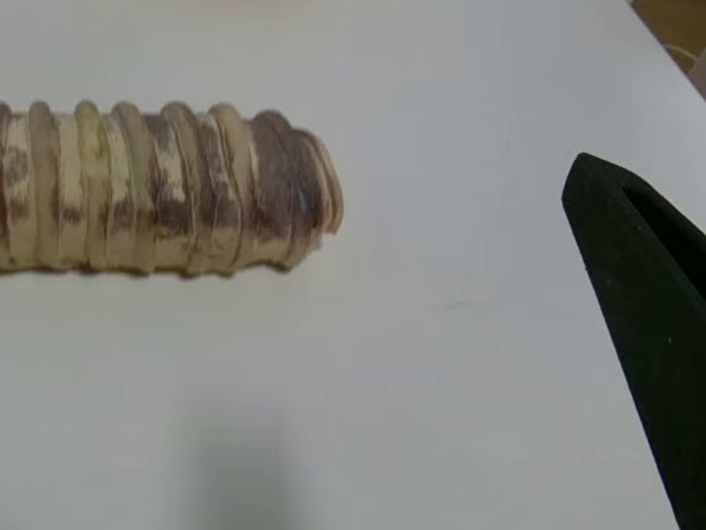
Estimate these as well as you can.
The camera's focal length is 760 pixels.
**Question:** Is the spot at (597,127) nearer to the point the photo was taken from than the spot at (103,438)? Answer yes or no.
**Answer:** No.

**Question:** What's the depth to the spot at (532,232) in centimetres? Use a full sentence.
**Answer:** The spot at (532,232) sits 36.1cm from the camera.

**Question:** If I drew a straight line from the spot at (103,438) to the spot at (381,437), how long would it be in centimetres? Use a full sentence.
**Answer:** The real-world distance between the spot at (103,438) and the spot at (381,437) is approximately 8.8cm.

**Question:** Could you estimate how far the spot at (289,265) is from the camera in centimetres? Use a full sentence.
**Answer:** In camera coordinates, the spot at (289,265) has a depth of 29.0cm.

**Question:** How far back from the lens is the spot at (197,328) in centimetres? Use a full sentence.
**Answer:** The distance between the lens and the spot at (197,328) is 26.3cm.

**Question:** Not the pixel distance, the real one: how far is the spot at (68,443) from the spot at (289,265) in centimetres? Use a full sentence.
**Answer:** The vector from the spot at (68,443) to the spot at (289,265) has a length of 10.8cm.

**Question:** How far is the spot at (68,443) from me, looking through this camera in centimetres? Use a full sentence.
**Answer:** The camera depth at the spot at (68,443) is 21.7cm.

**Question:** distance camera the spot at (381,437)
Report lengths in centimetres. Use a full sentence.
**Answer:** In this image, the depth of the spot at (381,437) is roughly 25.5cm.

